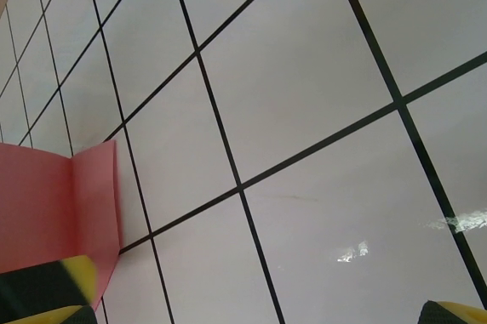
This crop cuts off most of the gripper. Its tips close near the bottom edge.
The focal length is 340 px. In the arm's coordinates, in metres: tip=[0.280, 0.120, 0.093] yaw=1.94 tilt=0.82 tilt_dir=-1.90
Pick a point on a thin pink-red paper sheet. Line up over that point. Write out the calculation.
Thin pink-red paper sheet: at (48, 207)
Where the gripper would land: (370, 272)
Error right in the image ≈ -0.279 m
Error up in the image ≈ 0.035 m
Image right, in the arm's axes = (cos(yaw), sin(yaw)) = (cos(1.94), sin(1.94)) = (-0.361, 0.933)
Image up, in the arm's axes = (-sin(yaw), cos(yaw)) = (-0.933, -0.361)
Move = error right * image right + error up * image up = -0.279 * (-0.361, 0.933) + 0.035 * (-0.933, -0.361) = (0.068, -0.273) m
New position = tip + move = (0.280, 0.120) + (0.068, -0.273) = (0.348, -0.153) m
Length of the move = sqrt(0.068^2 + (-0.273)^2) = 0.281 m
Lined up before the move (within 0.02 m)? 0.281 >= 0.02, so no
